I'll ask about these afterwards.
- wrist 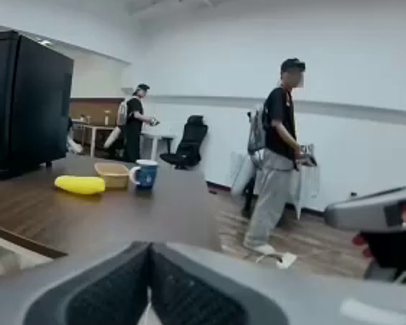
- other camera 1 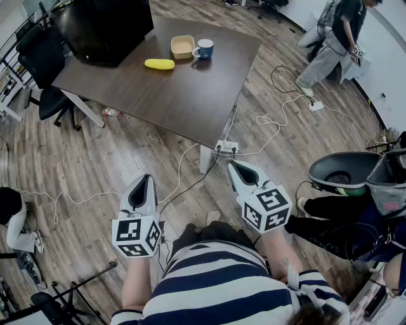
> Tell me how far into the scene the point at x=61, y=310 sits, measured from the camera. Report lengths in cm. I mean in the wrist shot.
It's about 5.1 cm away.
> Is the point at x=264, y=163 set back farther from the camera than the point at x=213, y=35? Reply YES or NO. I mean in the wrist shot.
NO
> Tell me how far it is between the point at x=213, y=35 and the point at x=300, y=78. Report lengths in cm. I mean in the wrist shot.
I'd say 227.9 cm.
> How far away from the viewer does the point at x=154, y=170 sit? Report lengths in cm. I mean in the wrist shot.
Roughly 77.0 cm from the viewpoint.
